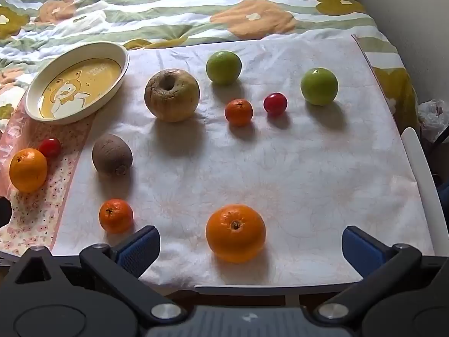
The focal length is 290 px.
How much is the width of the wrinkled apple at pixel column 171, row 94 in cm? Number only. -> 7.4
Which is farther out, the cream plate at pixel column 79, row 86 or the red cherry tomato at pixel column 49, row 147? -> cream plate
